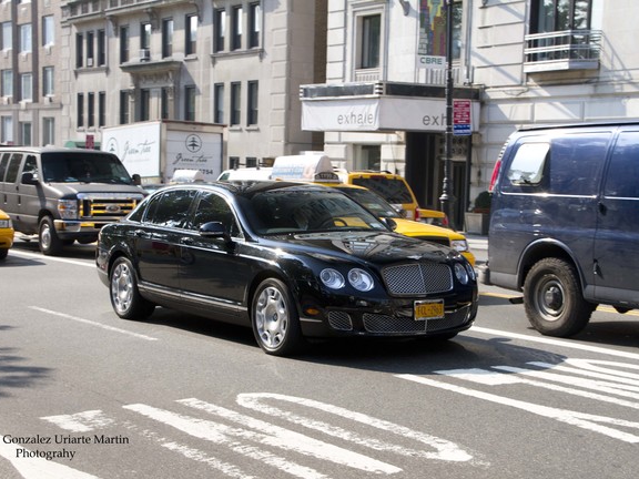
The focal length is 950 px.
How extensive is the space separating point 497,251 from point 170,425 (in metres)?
5.63

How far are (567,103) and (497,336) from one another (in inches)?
734

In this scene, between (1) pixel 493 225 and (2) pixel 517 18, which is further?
(2) pixel 517 18

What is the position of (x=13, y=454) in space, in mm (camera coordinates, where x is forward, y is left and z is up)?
(5777, 1870, -1313)

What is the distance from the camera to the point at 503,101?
29.4 meters

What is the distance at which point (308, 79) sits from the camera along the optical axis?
40372mm

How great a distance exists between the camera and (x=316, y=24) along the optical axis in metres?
40.5

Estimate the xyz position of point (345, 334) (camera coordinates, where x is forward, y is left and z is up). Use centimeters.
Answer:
(834, -23, -83)

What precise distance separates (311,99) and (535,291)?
22.1 metres

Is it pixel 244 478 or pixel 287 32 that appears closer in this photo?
pixel 244 478

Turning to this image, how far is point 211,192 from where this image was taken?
10.2m

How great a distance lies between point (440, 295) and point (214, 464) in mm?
3604

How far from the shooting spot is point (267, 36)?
133ft

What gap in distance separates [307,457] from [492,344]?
4.39 metres

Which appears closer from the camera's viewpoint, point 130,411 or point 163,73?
point 130,411

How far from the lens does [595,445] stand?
6.05 m

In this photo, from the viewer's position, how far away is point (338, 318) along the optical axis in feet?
27.3

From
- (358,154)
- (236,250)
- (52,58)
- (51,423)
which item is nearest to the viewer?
(51,423)

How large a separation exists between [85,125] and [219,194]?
4576cm

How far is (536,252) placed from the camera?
416 inches

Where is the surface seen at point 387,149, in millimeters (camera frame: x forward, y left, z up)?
(33058, -2377, 3151)

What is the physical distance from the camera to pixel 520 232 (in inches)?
419

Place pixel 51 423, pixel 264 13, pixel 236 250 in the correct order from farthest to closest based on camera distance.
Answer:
1. pixel 264 13
2. pixel 236 250
3. pixel 51 423
